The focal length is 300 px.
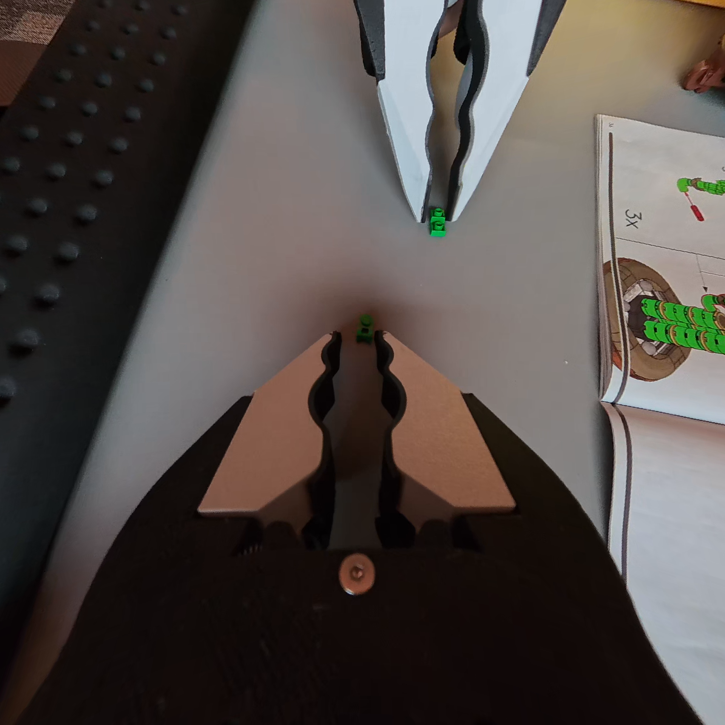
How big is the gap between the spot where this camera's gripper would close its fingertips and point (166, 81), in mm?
181

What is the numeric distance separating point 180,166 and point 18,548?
0.191 m

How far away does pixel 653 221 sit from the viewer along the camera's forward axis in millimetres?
182

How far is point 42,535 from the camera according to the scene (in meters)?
0.122

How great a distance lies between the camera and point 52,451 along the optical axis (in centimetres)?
12.4

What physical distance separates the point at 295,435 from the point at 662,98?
1.086ft

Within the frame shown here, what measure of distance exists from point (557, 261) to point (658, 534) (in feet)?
0.460

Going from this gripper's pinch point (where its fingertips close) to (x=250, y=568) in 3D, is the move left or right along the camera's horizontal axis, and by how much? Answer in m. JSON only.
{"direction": "left", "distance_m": 0.017}

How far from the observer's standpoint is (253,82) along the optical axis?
7.90 inches

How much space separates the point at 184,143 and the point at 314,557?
21.9 cm

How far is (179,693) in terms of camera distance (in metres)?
0.039

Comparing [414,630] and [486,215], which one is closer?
[414,630]

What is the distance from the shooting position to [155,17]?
182 millimetres

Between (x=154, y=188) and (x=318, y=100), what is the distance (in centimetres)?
12.0

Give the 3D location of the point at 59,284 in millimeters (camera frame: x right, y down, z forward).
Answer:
(-134, -34, 134)

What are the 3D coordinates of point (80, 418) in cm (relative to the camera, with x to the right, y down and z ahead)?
(-12.2, 2.4, 13.2)

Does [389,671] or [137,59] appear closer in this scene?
[389,671]

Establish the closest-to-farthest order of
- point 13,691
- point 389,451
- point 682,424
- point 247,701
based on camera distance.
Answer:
1. point 247,701
2. point 389,451
3. point 13,691
4. point 682,424

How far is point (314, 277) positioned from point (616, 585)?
157 millimetres

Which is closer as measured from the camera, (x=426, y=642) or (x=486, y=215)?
(x=426, y=642)

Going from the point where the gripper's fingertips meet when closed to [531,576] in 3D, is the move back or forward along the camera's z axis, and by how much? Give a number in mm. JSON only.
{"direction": "back", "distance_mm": 100}

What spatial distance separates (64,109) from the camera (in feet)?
0.528

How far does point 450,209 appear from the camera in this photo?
6.71 inches

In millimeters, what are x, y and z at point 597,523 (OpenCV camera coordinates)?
(106, 72, 137)

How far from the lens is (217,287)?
0.527 feet

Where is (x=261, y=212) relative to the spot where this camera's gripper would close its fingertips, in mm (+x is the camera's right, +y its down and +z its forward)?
(-56, -73, 21)

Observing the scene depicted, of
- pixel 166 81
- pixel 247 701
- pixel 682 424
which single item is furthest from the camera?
pixel 166 81
